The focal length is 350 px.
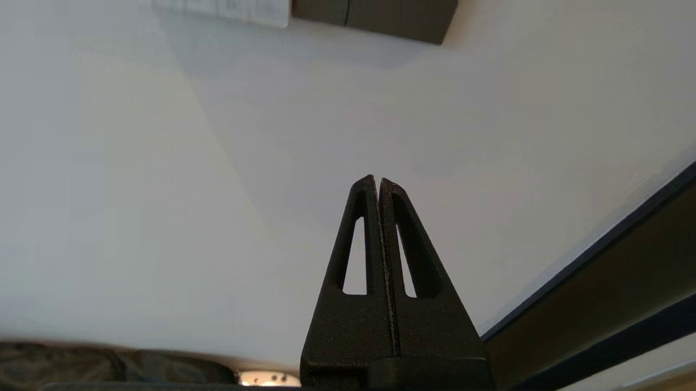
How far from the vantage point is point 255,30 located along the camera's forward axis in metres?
0.204

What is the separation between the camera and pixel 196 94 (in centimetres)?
23.7

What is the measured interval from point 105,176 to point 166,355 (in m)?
0.436

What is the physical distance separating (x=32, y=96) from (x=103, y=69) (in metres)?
0.058

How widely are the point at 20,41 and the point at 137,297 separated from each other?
0.343 meters

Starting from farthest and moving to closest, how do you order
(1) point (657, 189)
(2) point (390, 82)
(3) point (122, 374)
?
(3) point (122, 374) → (1) point (657, 189) → (2) point (390, 82)

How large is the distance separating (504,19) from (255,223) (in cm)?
26.0

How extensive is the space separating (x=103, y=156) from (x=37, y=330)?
445 millimetres

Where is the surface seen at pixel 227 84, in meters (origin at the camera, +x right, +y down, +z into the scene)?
(-0.080, -0.077, 0.232)

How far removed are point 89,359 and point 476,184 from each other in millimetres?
650

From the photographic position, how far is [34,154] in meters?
0.274

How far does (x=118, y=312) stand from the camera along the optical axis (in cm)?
49.2

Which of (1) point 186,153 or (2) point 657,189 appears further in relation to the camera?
(2) point 657,189

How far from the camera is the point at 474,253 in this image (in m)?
0.384

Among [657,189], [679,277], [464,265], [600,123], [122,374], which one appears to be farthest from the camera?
[122,374]

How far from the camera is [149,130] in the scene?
0.260m

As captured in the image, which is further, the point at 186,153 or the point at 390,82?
the point at 186,153

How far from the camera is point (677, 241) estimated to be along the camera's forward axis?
0.386m

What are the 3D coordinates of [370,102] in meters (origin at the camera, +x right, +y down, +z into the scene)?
(0.015, -0.067, 0.240)

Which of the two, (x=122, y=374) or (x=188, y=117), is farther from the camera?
(x=122, y=374)

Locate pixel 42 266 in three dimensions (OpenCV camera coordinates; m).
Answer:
(-0.348, 0.075, 0.399)

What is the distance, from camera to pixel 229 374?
0.627m

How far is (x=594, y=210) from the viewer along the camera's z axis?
0.329m
